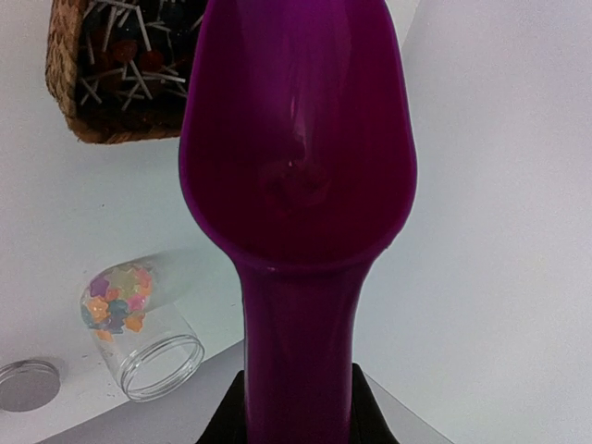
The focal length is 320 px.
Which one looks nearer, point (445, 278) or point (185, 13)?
point (185, 13)

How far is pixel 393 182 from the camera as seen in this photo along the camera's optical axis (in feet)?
0.261

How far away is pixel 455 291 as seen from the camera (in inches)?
18.31

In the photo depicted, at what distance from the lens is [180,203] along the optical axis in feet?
0.925

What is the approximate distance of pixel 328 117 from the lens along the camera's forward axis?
0.095 metres

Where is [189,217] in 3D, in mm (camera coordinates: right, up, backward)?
(-98, 5, -301)

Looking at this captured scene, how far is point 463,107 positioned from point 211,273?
41.7 centimetres

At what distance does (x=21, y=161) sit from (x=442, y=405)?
72.6cm

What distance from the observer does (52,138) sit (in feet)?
0.520

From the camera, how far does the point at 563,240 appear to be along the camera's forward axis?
0.333 metres

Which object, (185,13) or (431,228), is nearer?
(185,13)

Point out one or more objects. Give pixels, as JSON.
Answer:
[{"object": "magenta scoop", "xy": [296, 166]}, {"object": "clear jar", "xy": [139, 334]}]

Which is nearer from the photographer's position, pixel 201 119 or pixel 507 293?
pixel 201 119

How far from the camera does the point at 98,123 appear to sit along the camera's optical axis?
120 millimetres

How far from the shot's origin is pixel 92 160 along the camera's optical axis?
191mm

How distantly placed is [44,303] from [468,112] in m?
0.551

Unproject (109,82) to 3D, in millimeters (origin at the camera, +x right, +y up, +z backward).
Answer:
(-100, 78, -146)

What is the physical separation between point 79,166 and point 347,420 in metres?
0.218
